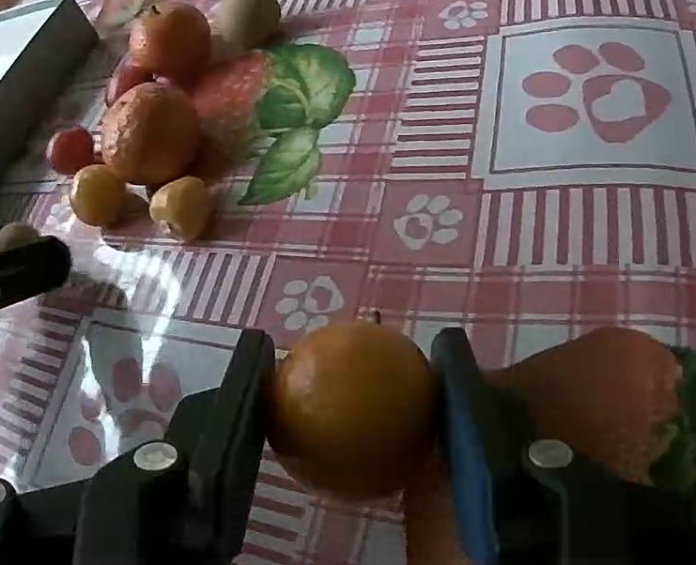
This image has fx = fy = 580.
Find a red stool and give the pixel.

I can't spot any red stool.

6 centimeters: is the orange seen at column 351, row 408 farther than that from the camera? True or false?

true

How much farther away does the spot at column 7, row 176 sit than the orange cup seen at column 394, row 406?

I can't find the orange cup in this picture.

